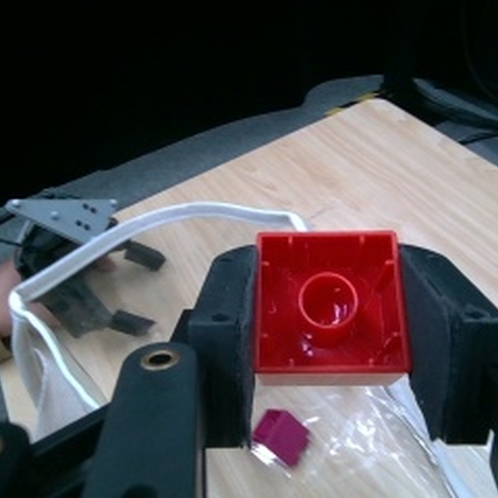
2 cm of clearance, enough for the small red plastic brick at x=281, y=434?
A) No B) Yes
A
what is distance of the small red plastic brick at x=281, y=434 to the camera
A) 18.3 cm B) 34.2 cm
B
